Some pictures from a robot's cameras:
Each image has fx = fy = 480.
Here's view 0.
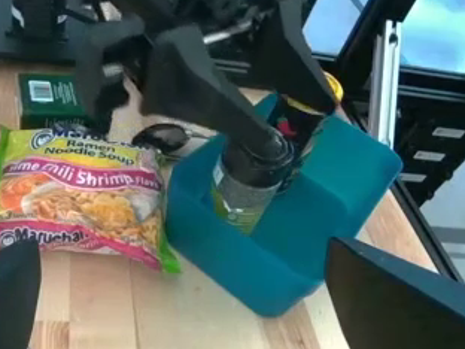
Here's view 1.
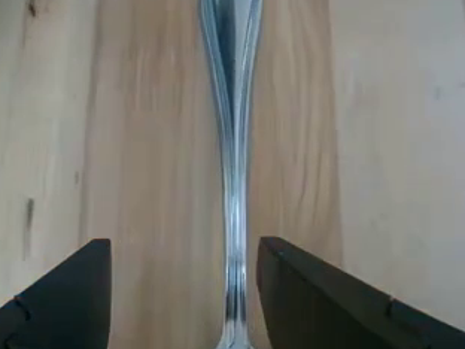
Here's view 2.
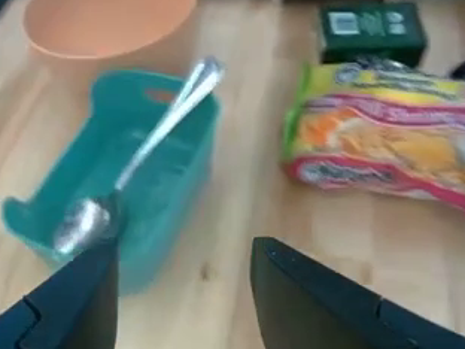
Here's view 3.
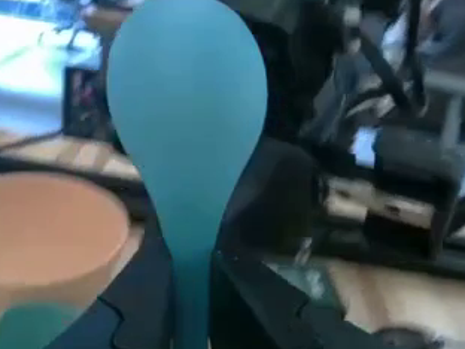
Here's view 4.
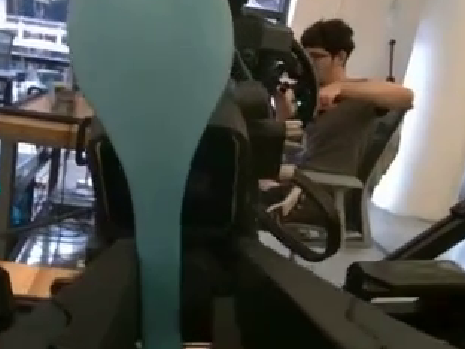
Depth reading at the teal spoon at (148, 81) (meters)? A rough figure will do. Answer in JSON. {"answer_m": 0.10}
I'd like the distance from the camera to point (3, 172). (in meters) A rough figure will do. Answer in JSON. {"answer_m": 1.71}
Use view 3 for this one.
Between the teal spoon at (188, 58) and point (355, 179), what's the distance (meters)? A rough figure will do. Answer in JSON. {"answer_m": 0.14}
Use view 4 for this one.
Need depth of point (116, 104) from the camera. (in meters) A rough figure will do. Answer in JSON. {"answer_m": 0.10}
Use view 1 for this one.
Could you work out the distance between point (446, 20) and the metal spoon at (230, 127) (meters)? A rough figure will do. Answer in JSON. {"answer_m": 0.08}
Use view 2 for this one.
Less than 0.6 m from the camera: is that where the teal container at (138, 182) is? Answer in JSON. {"answer": true}
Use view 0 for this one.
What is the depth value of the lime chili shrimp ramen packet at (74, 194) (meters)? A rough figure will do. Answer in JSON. {"answer_m": 0.33}
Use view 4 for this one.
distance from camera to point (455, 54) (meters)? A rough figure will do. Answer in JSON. {"answer_m": 3.86}
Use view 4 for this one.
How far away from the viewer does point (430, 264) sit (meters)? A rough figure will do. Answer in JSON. {"answer_m": 0.16}
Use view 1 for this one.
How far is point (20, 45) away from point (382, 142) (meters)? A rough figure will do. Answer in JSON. {"answer_m": 0.12}
